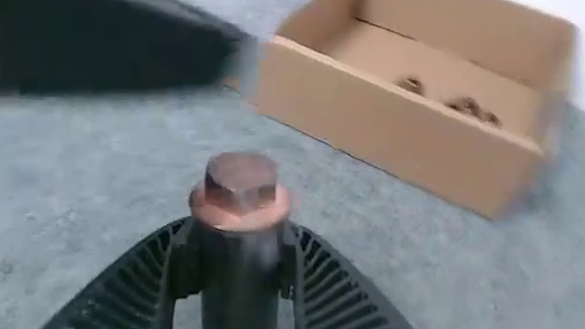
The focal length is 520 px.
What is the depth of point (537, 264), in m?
0.324
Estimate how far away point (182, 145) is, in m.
0.359
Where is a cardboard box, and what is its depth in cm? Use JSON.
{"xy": [392, 21], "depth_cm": 49.6}
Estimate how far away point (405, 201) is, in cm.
34.7
